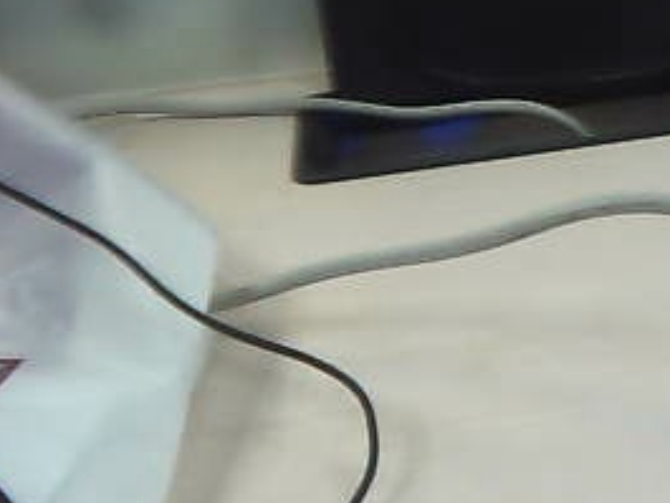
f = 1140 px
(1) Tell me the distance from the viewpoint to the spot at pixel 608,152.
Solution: I'd say 52.1 centimeters.
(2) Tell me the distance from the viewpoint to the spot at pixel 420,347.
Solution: I'd say 40.7 centimeters.
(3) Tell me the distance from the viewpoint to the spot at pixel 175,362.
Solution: I'd say 36.9 centimeters.
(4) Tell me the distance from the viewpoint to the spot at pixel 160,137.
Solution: I'd say 62.3 centimeters.
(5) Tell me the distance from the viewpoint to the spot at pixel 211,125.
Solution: I'd say 62.7 centimeters.
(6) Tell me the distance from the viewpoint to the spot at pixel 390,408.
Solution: I'd say 37.8 centimeters.
